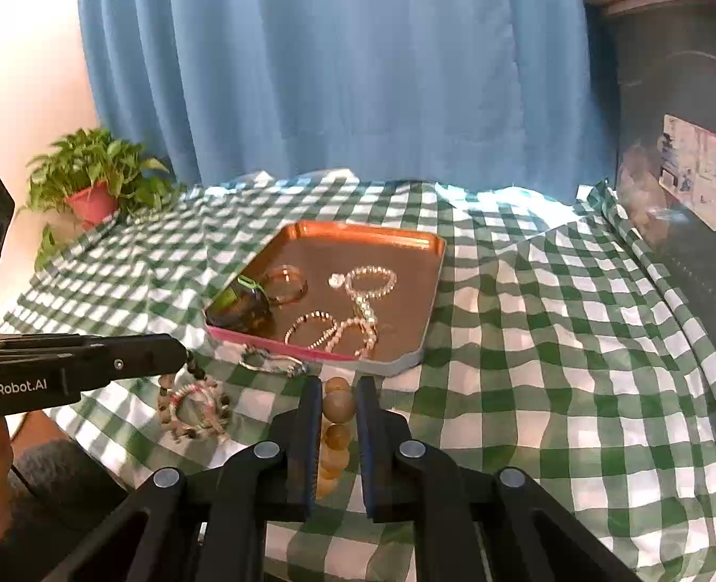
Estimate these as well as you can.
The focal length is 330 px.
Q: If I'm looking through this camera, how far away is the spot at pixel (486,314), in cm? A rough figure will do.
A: 34 centimetres.
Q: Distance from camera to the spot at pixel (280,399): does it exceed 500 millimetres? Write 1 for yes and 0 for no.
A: 0
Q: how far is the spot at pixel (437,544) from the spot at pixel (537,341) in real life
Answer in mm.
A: 298 millimetres.
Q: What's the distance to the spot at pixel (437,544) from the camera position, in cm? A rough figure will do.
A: 5 centimetres.
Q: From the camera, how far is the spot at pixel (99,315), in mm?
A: 396 millimetres.
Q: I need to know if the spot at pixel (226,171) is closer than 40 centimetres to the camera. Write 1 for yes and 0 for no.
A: 0
